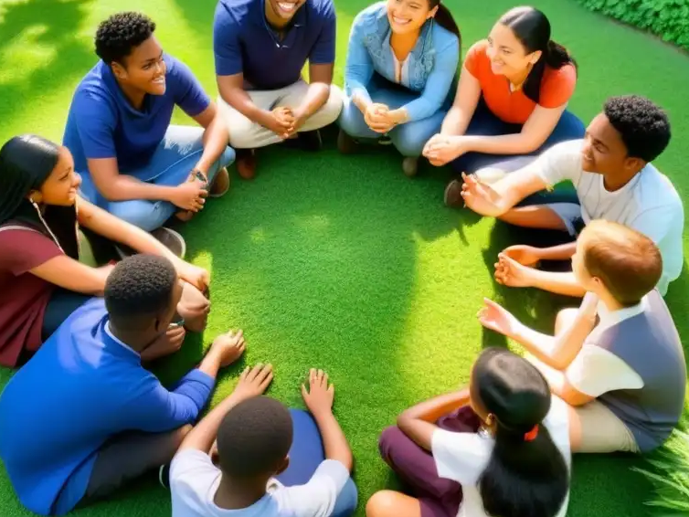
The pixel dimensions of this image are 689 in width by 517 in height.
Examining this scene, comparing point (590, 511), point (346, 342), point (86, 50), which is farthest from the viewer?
point (86, 50)

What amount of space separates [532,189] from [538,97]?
0.53 m

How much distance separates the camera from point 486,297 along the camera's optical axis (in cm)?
284

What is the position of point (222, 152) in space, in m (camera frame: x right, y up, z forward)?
(-0.63, 0.54, 3.10)

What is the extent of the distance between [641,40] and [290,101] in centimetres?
288

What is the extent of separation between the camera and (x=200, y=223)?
122 inches

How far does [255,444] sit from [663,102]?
374cm

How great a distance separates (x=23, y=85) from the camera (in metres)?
3.80

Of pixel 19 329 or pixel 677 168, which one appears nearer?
pixel 19 329

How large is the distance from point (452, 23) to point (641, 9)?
2285 millimetres

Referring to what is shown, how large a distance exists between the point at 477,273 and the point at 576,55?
2.32m

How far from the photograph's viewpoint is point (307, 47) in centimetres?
325

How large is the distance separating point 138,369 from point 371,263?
52.5 inches

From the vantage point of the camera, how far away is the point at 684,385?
2.10m

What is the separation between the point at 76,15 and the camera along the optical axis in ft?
14.5

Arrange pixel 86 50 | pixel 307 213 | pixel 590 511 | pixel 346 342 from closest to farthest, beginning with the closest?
pixel 590 511, pixel 346 342, pixel 307 213, pixel 86 50

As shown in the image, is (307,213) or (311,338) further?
(307,213)

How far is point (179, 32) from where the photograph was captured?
428cm

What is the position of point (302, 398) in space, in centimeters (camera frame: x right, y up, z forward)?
(-17, -57, 246)

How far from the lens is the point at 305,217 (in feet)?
10.4

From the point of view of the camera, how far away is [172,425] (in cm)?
208

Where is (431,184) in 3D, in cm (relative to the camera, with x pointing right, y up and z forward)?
(48, 41, 336)

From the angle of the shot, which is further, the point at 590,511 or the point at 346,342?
the point at 346,342
